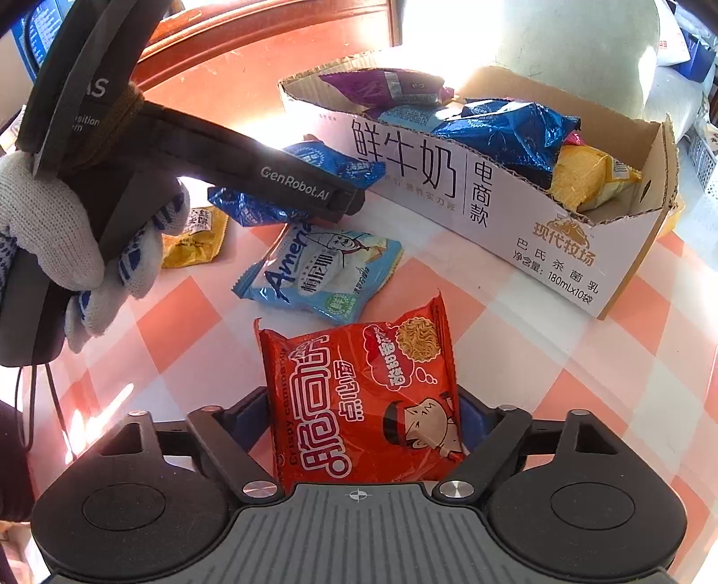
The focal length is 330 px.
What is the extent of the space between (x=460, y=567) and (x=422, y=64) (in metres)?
0.425

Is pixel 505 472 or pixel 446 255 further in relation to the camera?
pixel 446 255

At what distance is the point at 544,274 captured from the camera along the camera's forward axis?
0.173 meters

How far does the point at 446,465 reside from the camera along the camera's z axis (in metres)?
0.108

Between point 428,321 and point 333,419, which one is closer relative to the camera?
point 333,419

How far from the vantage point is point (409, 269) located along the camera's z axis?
0.201 meters

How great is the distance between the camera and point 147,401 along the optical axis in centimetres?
17.2

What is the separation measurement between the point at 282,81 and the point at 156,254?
19.8 cm

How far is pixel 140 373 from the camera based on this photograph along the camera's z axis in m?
0.183

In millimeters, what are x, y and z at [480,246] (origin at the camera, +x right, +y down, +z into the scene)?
(77, -42, 202)

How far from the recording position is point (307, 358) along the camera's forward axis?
143 millimetres

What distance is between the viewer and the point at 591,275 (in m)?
0.146

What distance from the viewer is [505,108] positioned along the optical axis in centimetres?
16.0

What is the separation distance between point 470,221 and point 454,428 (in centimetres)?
12.9

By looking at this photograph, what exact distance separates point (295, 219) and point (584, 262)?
0.161 metres

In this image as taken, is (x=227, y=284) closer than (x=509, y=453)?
No

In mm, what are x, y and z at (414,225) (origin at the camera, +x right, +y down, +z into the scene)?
(37, -58, 220)

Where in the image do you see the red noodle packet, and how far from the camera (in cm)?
(359, 404), 12.7 cm
